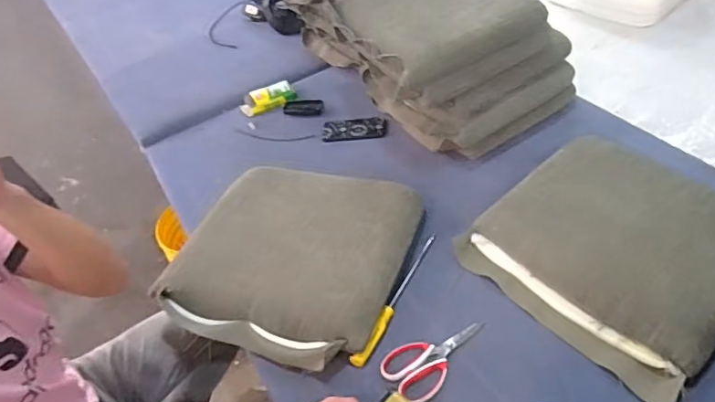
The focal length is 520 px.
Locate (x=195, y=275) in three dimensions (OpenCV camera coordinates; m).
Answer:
(-0.303, 0.140, 1.047)

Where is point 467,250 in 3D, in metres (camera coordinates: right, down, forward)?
(0.219, 0.098, 1.013)

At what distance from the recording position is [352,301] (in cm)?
88.8

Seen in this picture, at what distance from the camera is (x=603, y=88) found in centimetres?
167.3

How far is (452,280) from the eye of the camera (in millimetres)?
979

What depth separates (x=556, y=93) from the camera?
49.66 inches

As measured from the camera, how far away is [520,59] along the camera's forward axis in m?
1.157

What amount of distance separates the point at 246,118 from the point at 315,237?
63.8cm

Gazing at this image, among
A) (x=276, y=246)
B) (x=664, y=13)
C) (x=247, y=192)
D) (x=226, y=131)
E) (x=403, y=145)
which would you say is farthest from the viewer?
(x=664, y=13)

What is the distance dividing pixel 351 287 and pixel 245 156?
0.650 meters

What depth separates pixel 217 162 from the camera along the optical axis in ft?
4.703

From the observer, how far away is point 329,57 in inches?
68.53

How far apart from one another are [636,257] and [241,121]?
111.9cm

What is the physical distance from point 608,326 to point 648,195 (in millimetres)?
281

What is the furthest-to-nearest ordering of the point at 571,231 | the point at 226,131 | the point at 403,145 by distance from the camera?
the point at 226,131 → the point at 403,145 → the point at 571,231

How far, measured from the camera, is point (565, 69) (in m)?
1.246

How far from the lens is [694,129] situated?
139.9cm

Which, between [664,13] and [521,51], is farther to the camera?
[664,13]

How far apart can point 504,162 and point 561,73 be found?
27.6 cm

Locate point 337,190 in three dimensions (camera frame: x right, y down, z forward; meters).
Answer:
(-0.039, -0.024, 1.123)

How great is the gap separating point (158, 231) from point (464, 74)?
131.2 centimetres

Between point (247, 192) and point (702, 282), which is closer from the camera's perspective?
point (702, 282)

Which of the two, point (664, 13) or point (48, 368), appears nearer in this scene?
point (48, 368)
